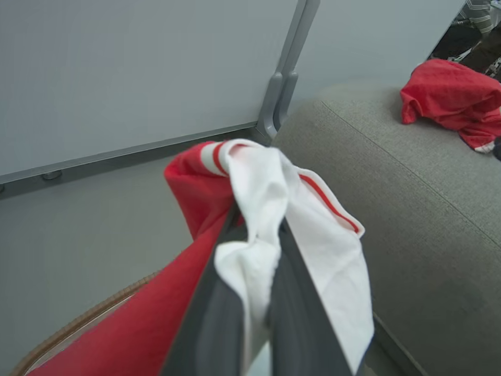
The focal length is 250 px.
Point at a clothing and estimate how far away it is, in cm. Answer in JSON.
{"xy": [450, 94], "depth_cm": 35.6}
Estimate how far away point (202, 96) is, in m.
0.609
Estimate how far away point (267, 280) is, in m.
0.070
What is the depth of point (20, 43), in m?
0.342
